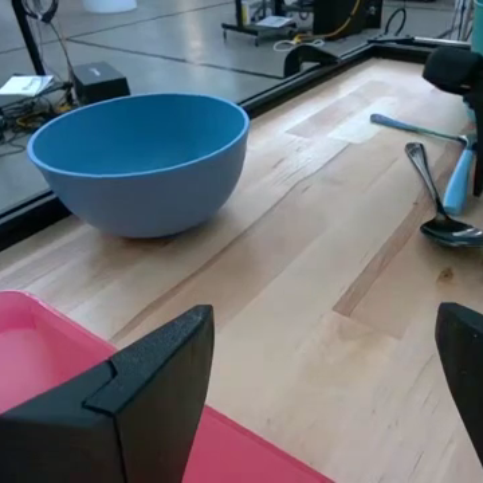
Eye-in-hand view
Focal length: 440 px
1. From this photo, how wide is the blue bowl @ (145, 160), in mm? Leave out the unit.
126
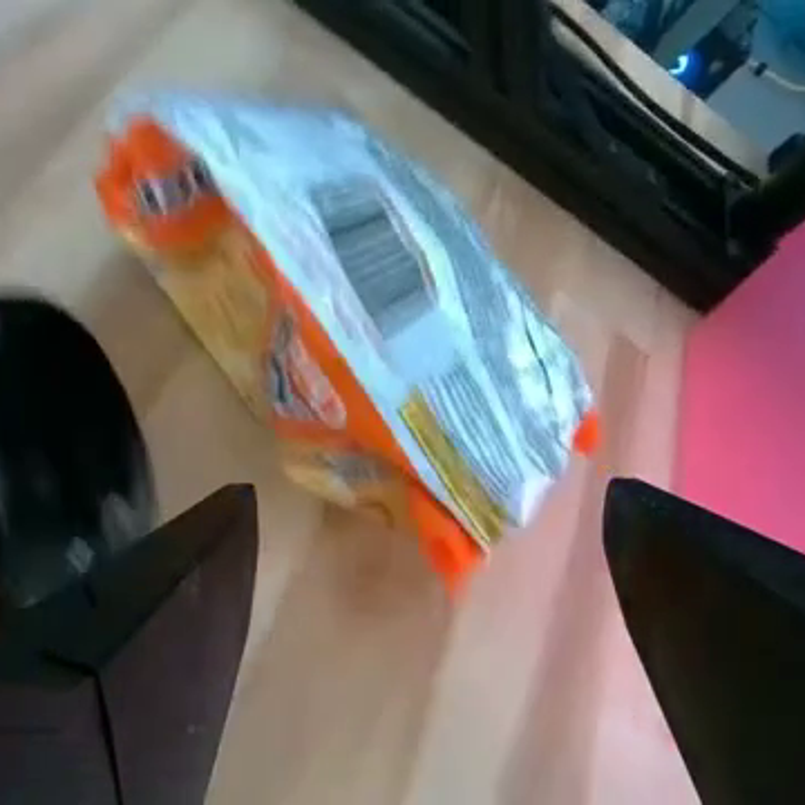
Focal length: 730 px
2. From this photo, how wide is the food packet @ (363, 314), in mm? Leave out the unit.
66
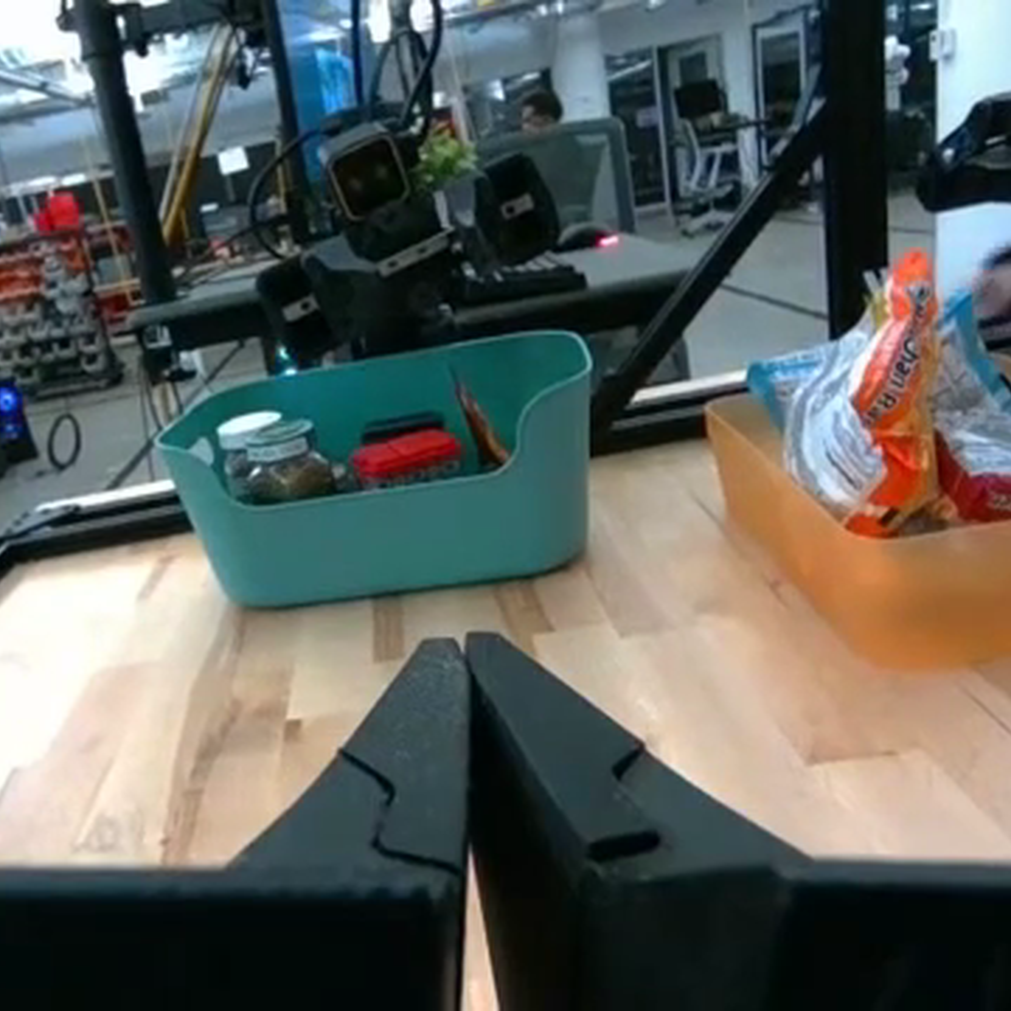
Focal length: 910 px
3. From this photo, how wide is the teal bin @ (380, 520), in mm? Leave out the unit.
250
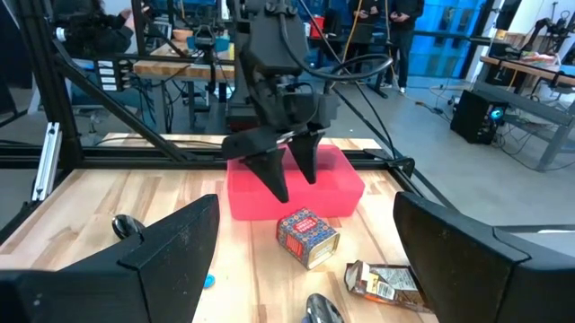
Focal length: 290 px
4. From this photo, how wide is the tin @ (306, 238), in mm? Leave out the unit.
93
